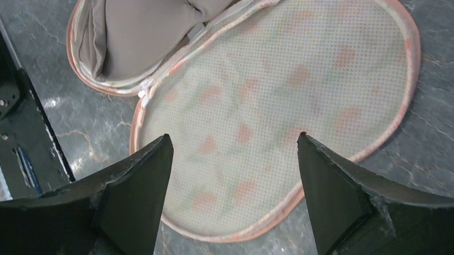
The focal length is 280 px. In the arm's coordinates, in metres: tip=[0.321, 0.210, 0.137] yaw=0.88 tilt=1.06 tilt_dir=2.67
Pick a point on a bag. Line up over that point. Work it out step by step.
Bag: at (262, 50)
Going straight down, the gripper lands at: (285, 143)
Gap right in the picture ≈ -0.022 m
Gap up in the picture ≈ 0.095 m
Picture right, in the arm's axes = (cos(yaw), sin(yaw)) = (cos(0.88), sin(0.88)) = (0.637, 0.771)
Picture up, in the arm's axes = (-sin(yaw), cos(yaw)) = (-0.771, 0.637)
Move = gap right × picture right + gap up × picture up = -0.022 × (0.637, 0.771) + 0.095 × (-0.771, 0.637) = (-0.087, 0.044) m
Target = tip + move = (0.321, 0.210) + (-0.087, 0.044) = (0.234, 0.254) m
Length of the move = √((-0.087)² + 0.044²) = 0.097 m
Lined up to begin with (within 0.02 m)? 0.097 ≥ 0.02, so no
